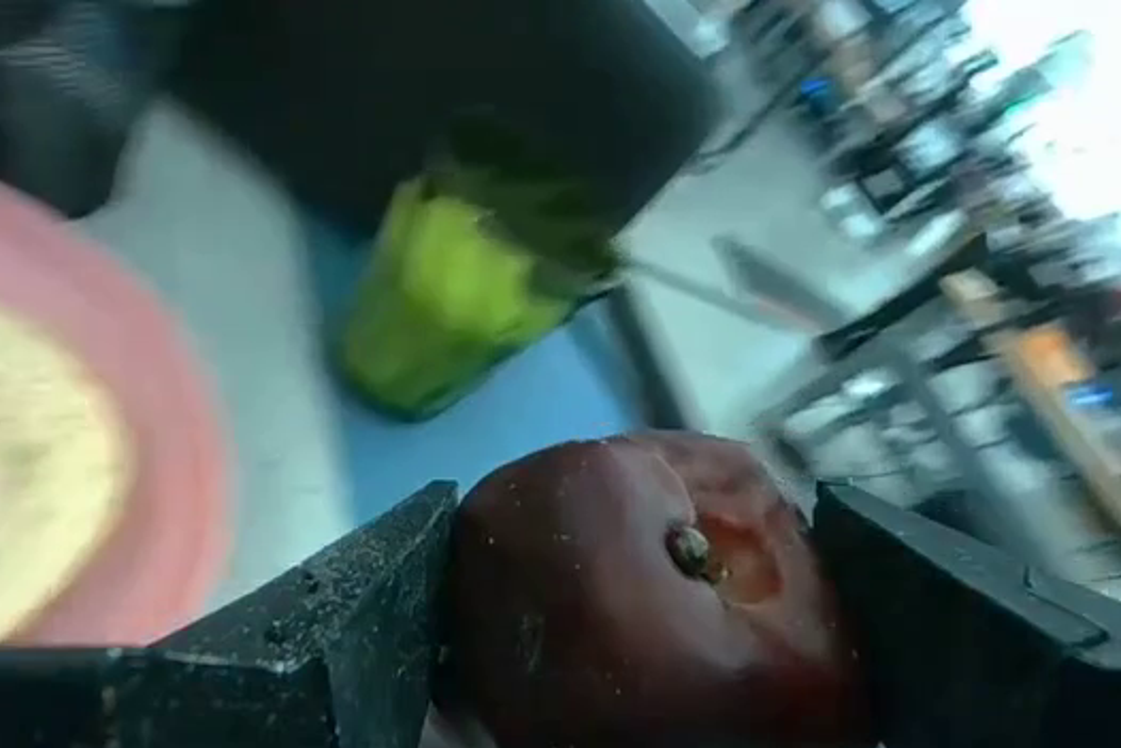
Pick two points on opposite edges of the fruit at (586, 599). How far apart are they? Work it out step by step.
Physical span ~ 5.1 cm
Edge pixels: (450, 599), (834, 599)
Span in pixels = 834 - 450 = 384 px
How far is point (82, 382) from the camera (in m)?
0.195
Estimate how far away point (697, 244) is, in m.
3.268
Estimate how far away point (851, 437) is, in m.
2.262
